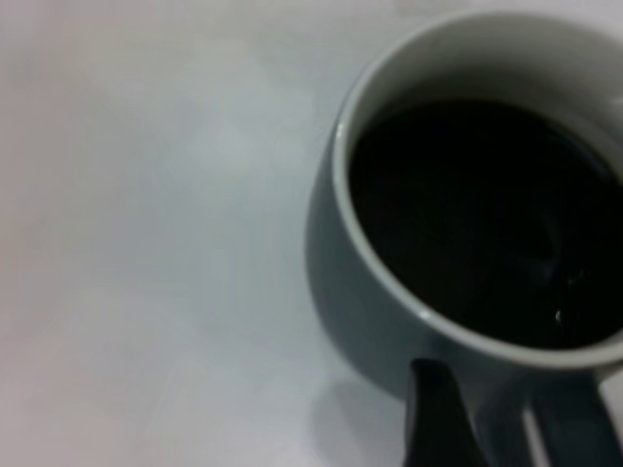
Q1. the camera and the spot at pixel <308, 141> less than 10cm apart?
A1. no

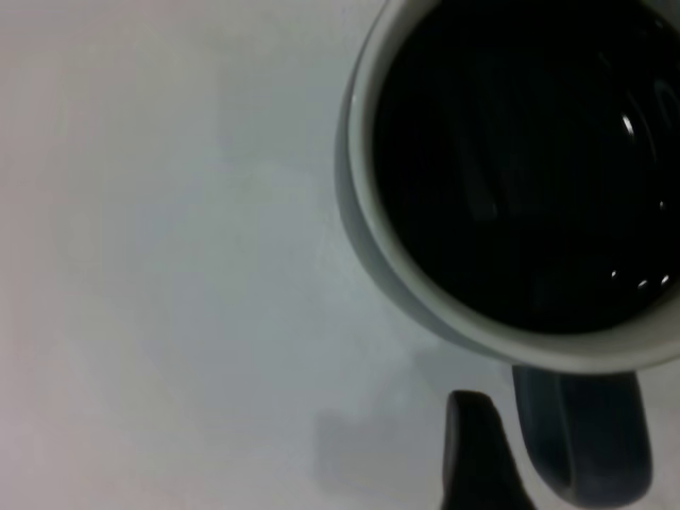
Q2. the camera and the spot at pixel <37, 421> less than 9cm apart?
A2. no

